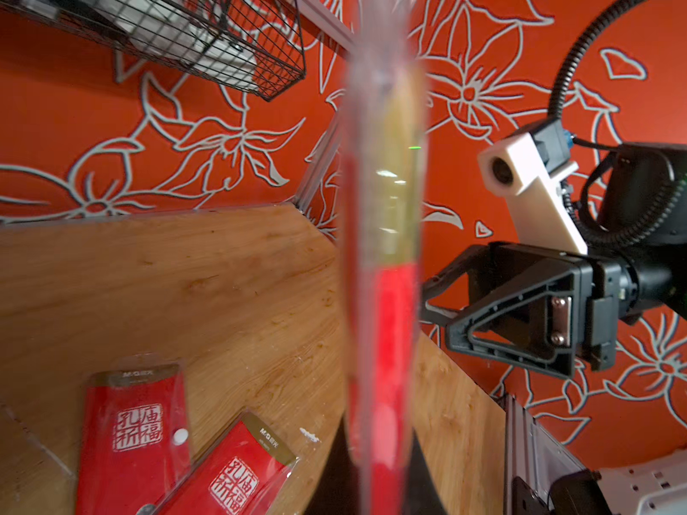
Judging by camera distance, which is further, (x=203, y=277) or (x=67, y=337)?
(x=203, y=277)

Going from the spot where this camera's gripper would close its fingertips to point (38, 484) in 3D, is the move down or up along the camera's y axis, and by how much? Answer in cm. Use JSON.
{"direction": "down", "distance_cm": 11.5}

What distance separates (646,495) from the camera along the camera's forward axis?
328 mm

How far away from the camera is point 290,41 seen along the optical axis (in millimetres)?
497

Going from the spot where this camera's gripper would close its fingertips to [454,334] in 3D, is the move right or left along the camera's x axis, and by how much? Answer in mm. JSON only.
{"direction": "right", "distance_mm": 55}

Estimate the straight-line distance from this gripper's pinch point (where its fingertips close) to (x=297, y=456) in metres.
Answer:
0.319

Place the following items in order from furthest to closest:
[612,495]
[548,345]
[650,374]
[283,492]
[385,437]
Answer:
1. [650,374]
2. [612,495]
3. [283,492]
4. [548,345]
5. [385,437]

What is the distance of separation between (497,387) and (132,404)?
0.719m

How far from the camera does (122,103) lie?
0.410m

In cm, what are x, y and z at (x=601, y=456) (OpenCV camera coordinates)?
(57.7, 41.9, 59.6)

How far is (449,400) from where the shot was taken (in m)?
0.550

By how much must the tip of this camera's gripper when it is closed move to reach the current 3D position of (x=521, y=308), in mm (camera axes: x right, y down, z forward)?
(107, -16, 84)

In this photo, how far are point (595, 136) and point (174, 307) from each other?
0.755 metres

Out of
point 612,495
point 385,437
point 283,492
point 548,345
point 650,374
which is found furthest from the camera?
point 650,374

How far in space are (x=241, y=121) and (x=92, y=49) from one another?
0.742 feet

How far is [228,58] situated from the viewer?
1.102ft

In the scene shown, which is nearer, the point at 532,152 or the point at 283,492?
the point at 532,152

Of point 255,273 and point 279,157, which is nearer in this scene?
point 255,273

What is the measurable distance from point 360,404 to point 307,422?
0.375m

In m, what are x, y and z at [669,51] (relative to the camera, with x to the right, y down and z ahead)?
(0.547, -0.324, 0.415)

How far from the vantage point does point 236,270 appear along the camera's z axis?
0.526 m

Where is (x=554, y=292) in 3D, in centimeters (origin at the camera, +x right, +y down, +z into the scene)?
(12.3, 1.9, 15.5)

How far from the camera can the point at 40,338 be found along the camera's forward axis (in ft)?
1.065

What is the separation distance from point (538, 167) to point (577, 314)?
0.287 ft

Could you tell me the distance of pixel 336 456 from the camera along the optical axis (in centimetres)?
7.2

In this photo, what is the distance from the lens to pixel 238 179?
0.644m

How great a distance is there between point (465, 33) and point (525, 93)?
0.583 feet
